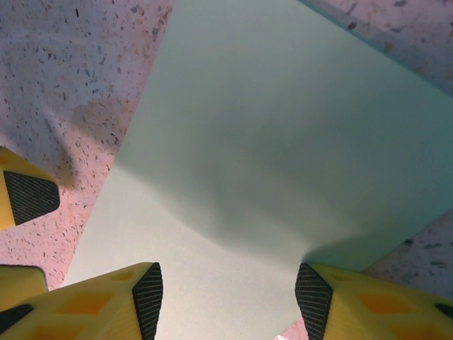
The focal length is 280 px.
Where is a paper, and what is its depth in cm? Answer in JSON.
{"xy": [283, 127], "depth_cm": 8.2}
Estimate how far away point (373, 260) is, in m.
0.080
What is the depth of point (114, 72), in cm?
10.8
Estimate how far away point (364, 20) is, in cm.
6.6
